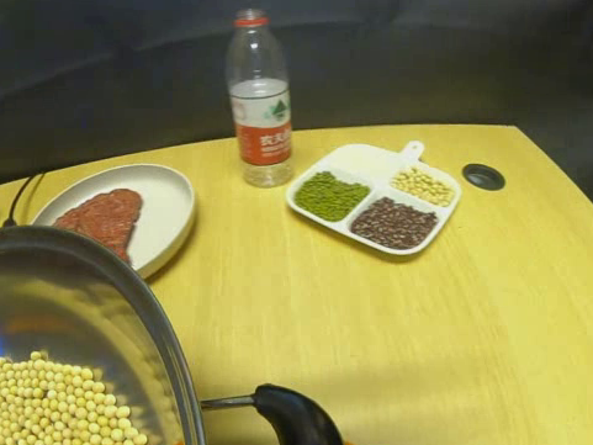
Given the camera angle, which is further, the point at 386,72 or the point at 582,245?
the point at 386,72

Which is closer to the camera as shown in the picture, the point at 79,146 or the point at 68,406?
the point at 68,406

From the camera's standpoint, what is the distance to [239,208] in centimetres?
43.9

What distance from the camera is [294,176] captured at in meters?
0.484

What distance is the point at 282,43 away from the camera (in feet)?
1.542

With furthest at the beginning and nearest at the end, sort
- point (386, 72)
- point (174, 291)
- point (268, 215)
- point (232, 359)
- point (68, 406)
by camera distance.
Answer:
1. point (386, 72)
2. point (268, 215)
3. point (174, 291)
4. point (232, 359)
5. point (68, 406)

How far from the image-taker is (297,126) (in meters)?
0.567

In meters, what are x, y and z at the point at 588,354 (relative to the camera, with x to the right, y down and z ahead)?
(0.261, 0.112, 0.258)

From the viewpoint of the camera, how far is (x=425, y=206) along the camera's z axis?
0.393 meters

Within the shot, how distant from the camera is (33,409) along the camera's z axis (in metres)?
0.153

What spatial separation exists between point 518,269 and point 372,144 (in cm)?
27.9

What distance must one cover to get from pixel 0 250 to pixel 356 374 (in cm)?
25.7

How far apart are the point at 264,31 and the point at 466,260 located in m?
0.316

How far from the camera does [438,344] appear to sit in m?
0.285

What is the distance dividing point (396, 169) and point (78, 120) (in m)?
0.451

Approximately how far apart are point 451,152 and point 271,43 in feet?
0.956

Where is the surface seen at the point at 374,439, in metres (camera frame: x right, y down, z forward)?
(0.058, 0.163, 0.228)

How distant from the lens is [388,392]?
0.257 m

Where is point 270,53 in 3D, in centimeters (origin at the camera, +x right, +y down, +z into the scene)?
(-2.1, -19.3, 36.3)

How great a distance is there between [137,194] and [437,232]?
34.2 cm

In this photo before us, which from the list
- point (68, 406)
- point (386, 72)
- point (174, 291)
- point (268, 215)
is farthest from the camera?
point (386, 72)

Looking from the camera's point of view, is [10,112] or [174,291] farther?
[10,112]

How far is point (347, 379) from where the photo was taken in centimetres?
27.0
